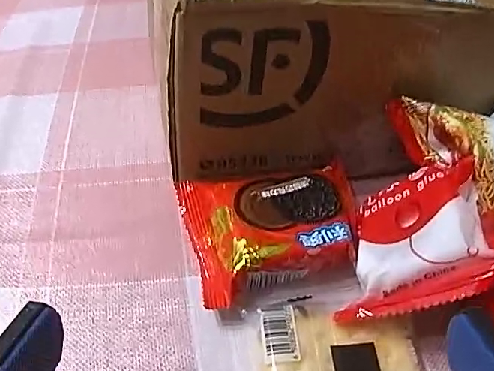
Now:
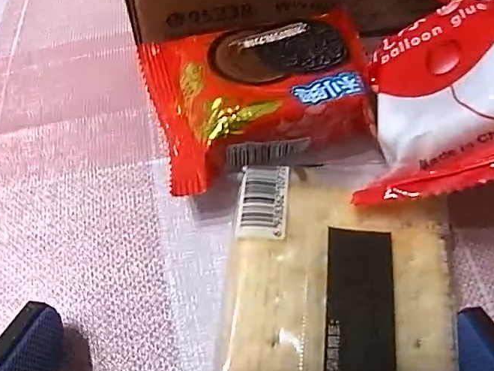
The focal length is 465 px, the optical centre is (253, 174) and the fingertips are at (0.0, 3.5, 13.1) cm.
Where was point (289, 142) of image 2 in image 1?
[292, 272]
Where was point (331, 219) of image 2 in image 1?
[330, 339]
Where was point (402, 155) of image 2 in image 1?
[371, 286]
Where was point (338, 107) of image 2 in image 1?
[330, 249]
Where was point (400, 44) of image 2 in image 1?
[379, 202]
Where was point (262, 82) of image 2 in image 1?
[276, 228]
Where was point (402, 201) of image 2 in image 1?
[371, 319]
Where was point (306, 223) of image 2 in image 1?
[312, 344]
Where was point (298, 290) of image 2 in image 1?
out of view
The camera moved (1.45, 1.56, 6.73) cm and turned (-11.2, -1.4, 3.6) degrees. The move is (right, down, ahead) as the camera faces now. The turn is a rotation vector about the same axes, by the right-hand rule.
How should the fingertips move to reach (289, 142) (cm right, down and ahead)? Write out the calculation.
Same point in image 1: (292, 272)
Lens distortion: small
Without the rotation = (292, 272) rotated by (11.2, 1.4, -3.6) degrees = (306, 177)
Parallax in y = 177 - 142 = 35 px
Pixels from centre = 177 - 174 = 3 px
Depth = (focal length × move down - pixels from centre × move ahead) / parallax = (465 × 1.56 - 3 × 6.73) / 35 = (725.4 - 20.19) / 35 = 705.21 / 35 = 20.1 cm
Right of the camera = (x - centre x) × depth / focal length = (289 - 253) × 20.1 / 465 = 1.6 cm
Down from the camera = (y - centre y) × depth / focal length = (142 - 174) × 20.1 / 465 = -1.4 cm
From the fingertips = (right, down, depth) - fingertips = (1.6, -1.4, 20.1) - (0.0, 3.5, 13.1) = (1.6, -4.9, 7.0) cm
Is that point where the fingertips would close? no
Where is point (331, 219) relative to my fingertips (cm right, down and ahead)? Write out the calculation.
Same point in image 1: (330, 339)
Lens distortion: too large to triangulate
Depth ≈ 15.8 cm
Right of the camera = (x - centre x) × depth / focal length = (331 - 253) × 15.8 / 465 = 2.7 cm
Down from the camera = (y - centre y) × depth / focal length = (219 - 174) × 15.8 / 465 = 1.5 cm
From the fingertips = (right, down, depth) - fingertips = (2.7, 1.5, 15.8) - (0.0, 3.5, 13.1) = (2.7, -2.0, 2.7) cm
Is that point where the fingertips would close? no
